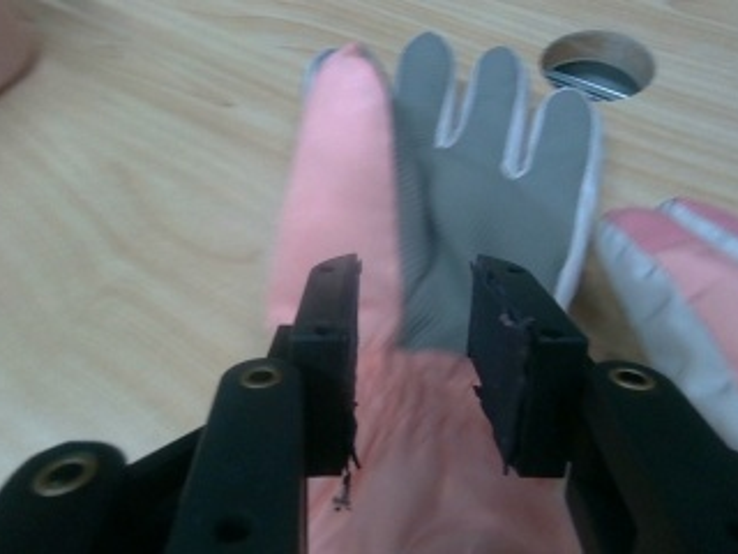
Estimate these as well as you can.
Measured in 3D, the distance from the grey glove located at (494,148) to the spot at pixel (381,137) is 51 millimetres.
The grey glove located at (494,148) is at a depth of 178 millimetres.
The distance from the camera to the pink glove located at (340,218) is 144 millimetres.
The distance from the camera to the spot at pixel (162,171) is 230 millimetres.
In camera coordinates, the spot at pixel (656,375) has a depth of 72 millimetres.
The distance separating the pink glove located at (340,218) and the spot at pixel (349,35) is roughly 163 millimetres.
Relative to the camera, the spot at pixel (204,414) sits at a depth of 170 millimetres.
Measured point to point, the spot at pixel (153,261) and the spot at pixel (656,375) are 187 millimetres apart.
